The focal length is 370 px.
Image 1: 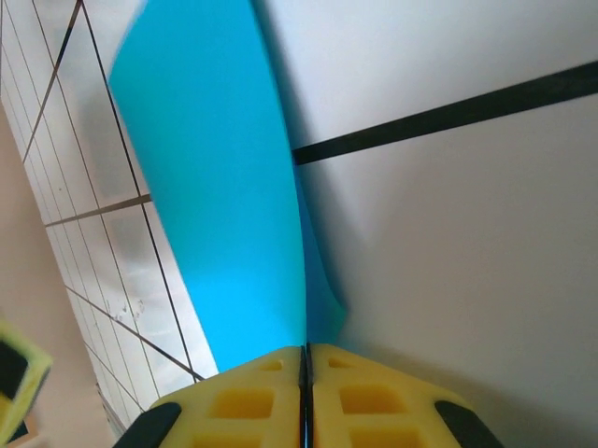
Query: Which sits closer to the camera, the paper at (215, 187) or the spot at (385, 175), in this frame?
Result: the spot at (385, 175)
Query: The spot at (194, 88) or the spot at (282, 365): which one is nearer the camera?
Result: the spot at (282, 365)
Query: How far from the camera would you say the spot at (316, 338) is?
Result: approximately 10.0 centimeters
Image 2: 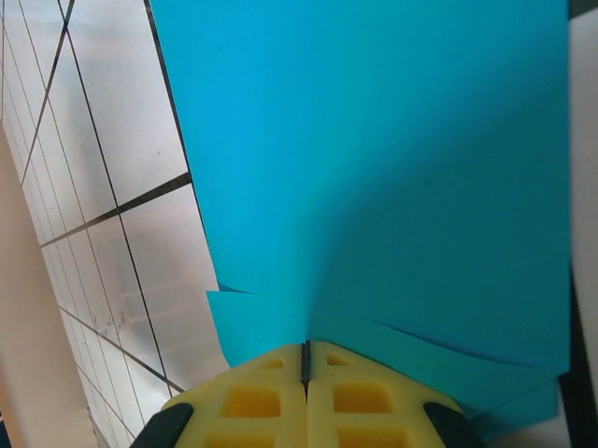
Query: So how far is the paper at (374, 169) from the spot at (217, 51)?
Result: approximately 5.5 centimeters
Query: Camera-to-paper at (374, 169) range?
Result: approximately 6.8 centimeters
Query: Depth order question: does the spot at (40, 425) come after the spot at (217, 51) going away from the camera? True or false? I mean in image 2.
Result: true
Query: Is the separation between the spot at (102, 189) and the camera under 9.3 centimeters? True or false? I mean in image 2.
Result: false
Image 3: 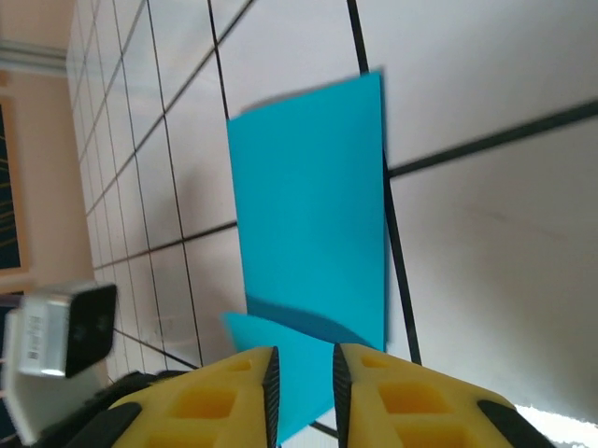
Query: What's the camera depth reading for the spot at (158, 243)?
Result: approximately 33.5 centimeters
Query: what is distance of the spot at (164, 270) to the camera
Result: approximately 32.8 centimeters
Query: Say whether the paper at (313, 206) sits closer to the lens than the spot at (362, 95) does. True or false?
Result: false
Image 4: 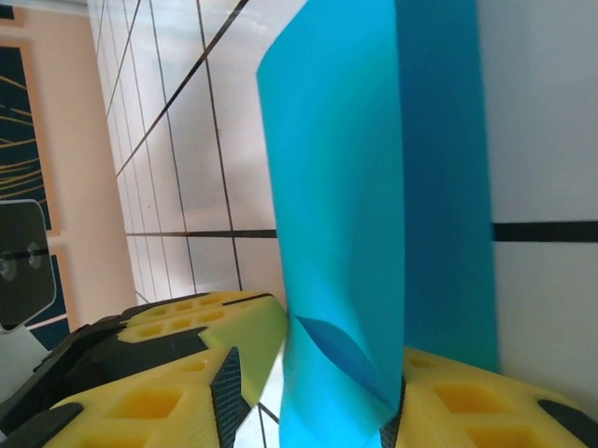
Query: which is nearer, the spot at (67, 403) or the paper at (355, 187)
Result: the spot at (67, 403)
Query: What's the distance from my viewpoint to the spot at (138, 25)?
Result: approximately 32.4 centimeters
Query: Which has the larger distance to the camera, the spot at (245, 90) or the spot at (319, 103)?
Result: the spot at (245, 90)
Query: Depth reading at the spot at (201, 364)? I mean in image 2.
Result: approximately 16.2 centimeters
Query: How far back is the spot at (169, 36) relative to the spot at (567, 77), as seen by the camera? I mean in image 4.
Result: approximately 18.9 centimeters
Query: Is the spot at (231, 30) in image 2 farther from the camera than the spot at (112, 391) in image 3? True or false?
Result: false
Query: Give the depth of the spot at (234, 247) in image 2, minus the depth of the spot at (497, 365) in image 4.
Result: 3.0 centimeters
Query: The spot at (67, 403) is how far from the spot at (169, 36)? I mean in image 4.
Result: approximately 25.2 centimeters
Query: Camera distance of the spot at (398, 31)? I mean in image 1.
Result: approximately 6.4 centimeters
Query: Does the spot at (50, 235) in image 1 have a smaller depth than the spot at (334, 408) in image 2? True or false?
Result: false
